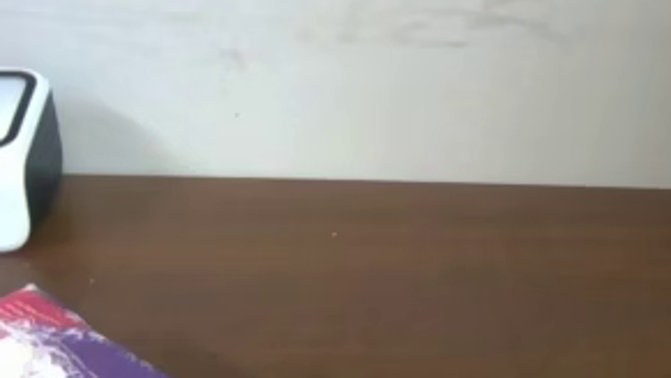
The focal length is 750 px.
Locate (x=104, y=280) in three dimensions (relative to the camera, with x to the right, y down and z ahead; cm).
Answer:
(-14.3, 5.9, 49.0)

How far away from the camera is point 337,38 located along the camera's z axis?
0.601 m

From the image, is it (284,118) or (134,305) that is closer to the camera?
(134,305)

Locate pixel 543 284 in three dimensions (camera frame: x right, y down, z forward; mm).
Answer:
(137, 63, 478)

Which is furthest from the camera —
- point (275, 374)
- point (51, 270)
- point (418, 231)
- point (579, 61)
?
point (579, 61)

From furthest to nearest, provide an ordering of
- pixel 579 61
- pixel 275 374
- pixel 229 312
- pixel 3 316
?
pixel 579 61 → pixel 229 312 → pixel 275 374 → pixel 3 316

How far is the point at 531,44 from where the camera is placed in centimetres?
59.6

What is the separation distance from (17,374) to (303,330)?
6.82 inches

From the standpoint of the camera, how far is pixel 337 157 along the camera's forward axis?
63.9 cm

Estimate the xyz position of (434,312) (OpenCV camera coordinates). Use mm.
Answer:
(61, 75, 449)

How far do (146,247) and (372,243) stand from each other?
6.09 inches

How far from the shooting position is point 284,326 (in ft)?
1.437

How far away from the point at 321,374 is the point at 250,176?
0.284 meters

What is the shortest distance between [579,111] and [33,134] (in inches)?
16.26

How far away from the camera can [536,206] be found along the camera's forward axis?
1.945 ft

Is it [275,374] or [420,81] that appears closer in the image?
[275,374]

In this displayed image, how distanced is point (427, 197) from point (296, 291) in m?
0.179

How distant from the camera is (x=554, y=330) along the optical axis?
1.403 feet

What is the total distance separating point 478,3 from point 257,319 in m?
0.304

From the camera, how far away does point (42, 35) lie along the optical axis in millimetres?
611

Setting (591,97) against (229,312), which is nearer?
(229,312)

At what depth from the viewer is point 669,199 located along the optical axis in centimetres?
60.9

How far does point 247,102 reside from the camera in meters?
0.625
